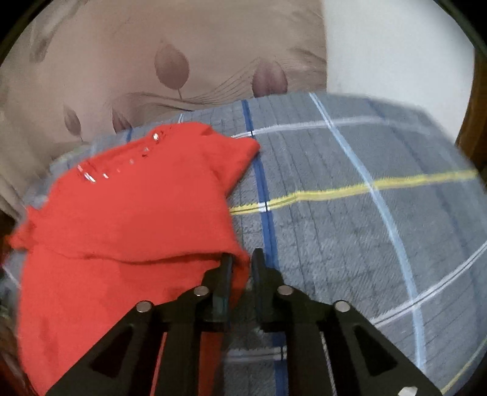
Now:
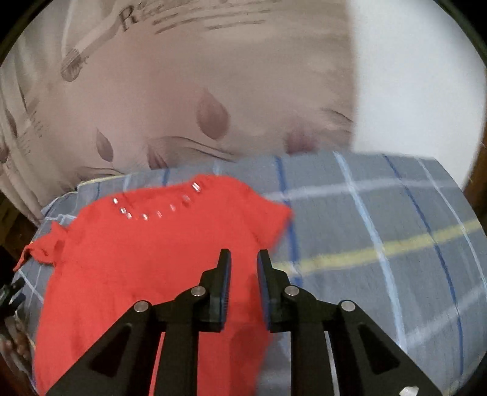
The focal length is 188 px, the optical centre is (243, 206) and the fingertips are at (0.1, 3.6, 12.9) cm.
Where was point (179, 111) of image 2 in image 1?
[138, 66]
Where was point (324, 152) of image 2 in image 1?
[295, 92]
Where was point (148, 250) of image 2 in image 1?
[114, 211]
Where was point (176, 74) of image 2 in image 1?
[133, 30]
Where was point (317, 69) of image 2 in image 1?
[282, 11]
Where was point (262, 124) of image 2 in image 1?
[226, 70]
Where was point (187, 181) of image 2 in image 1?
[147, 134]
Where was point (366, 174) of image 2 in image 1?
[345, 111]
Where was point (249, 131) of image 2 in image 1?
[212, 77]
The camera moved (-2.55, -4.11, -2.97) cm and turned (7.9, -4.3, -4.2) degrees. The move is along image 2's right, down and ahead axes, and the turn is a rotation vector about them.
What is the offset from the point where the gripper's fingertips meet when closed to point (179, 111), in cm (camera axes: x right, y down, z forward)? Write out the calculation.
Same point in image 1: (138, 66)
Lens distortion: too large to triangulate
Depth by eye ~ 25.9 cm
Right of the camera ~ -10.1 cm
Down from the camera ~ -15.2 cm
Offset = (right, down, depth) - fingertips = (-10.1, -15.2, 25.9) - (0.1, 3.6, 12.9) = (-10.2, -18.8, 13.0) cm
Between the fingers? no
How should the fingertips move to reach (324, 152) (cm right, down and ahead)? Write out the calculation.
Same point in image 1: (295, 92)
Lens distortion: too large to triangulate
Depth by eye ~ 29.1 cm
Right of the camera ~ 14.0 cm
Down from the camera ~ -9.2 cm
Offset = (right, down, depth) - fingertips = (14.0, -9.2, 29.1) - (0.1, 3.6, 12.9) = (13.9, -12.8, 16.2) cm
Between the fingers? no
